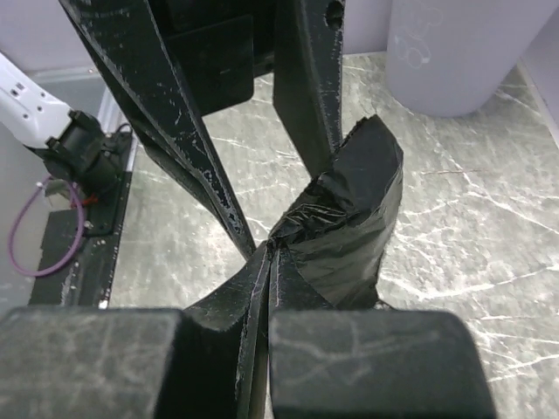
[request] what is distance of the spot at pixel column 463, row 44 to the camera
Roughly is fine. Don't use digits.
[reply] Four hundred fifty-six millimetres.
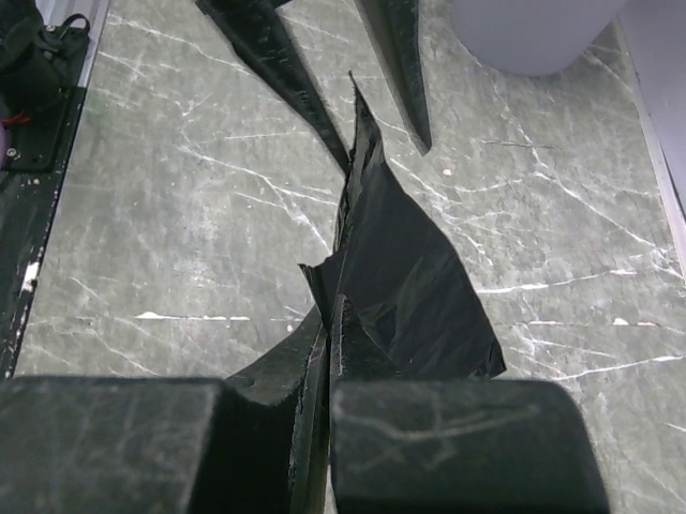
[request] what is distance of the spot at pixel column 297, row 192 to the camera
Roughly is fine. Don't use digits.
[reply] Four hundred seventy-eight millimetres.
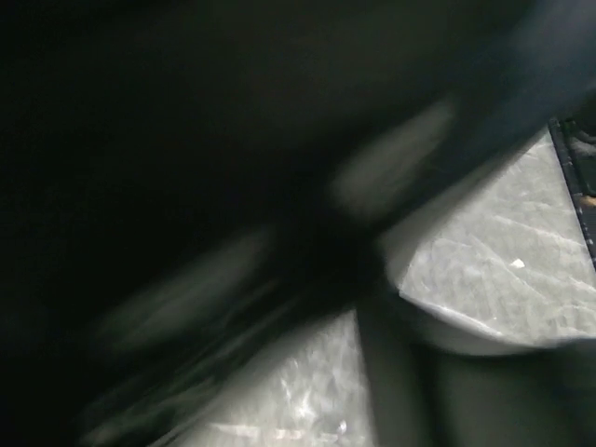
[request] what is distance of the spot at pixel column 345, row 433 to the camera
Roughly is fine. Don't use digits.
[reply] Three hundred twenty-three millimetres.
